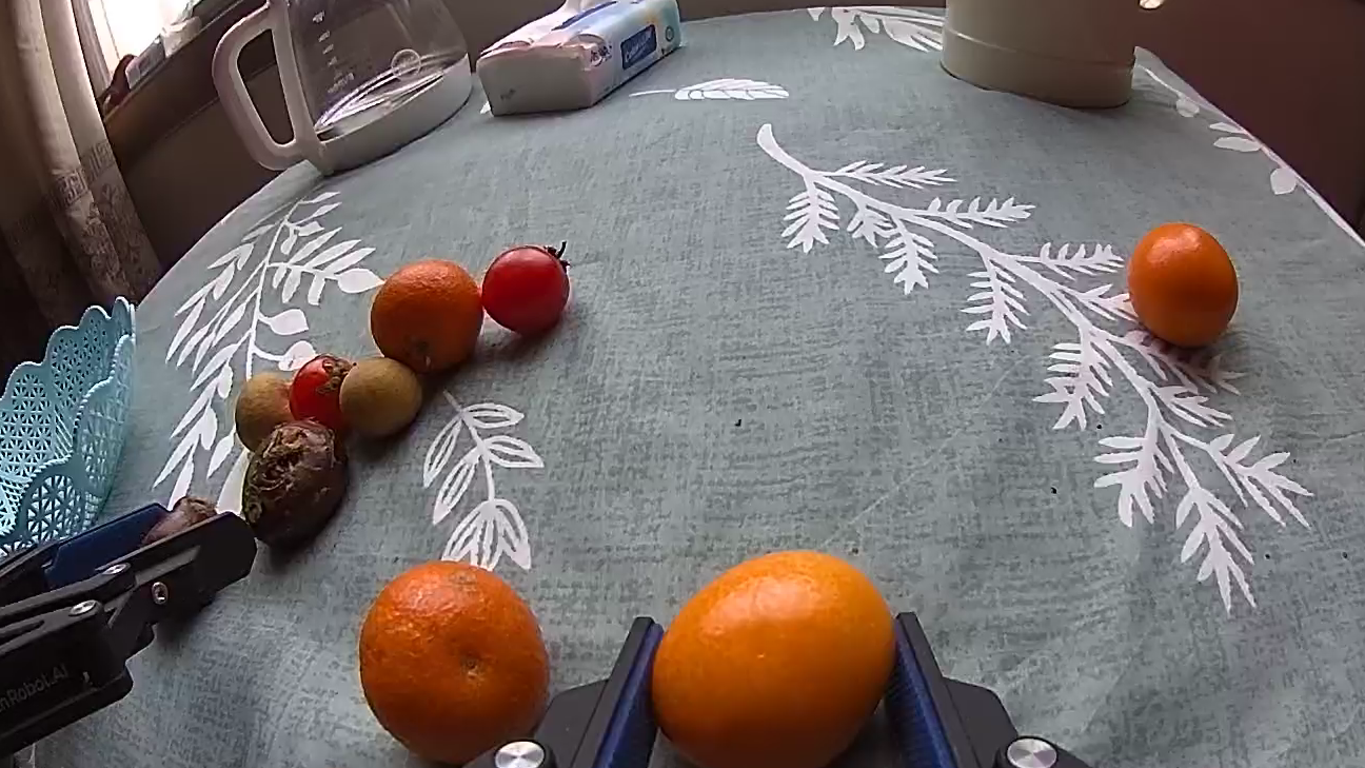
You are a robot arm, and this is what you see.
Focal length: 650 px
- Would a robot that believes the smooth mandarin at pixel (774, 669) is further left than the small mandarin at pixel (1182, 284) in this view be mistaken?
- no
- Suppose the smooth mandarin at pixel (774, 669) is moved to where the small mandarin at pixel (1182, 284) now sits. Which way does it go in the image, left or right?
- right
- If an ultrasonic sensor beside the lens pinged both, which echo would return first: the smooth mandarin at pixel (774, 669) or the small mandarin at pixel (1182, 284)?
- the smooth mandarin
